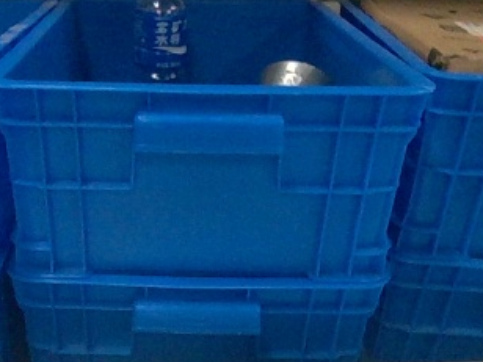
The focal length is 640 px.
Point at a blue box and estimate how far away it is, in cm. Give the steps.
Location: (218, 176)
Opposite edges: (5, 136), (413, 136)
Span in the image = 413 - 5 = 408 px
Actual span ≈ 29.1 cm
Distance = focal length · actual span / span in the image = 640 · 29.1 / 408 = 45.6 cm
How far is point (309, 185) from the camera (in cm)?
47.0
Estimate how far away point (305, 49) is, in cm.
78.6
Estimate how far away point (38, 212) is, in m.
0.484
